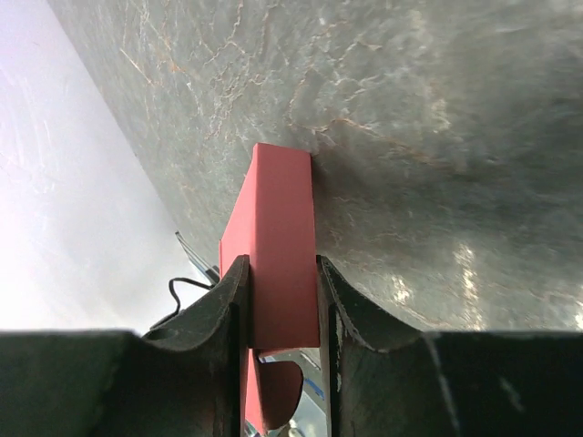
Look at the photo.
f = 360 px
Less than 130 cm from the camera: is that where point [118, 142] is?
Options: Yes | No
Yes
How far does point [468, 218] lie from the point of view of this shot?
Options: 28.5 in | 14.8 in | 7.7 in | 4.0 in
4.0 in
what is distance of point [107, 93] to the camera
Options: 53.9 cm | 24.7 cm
53.9 cm
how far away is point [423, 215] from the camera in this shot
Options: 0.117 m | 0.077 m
0.117 m
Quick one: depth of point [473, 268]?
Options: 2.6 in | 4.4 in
4.4 in
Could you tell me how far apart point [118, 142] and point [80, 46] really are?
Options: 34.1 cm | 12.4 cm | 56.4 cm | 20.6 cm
20.6 cm
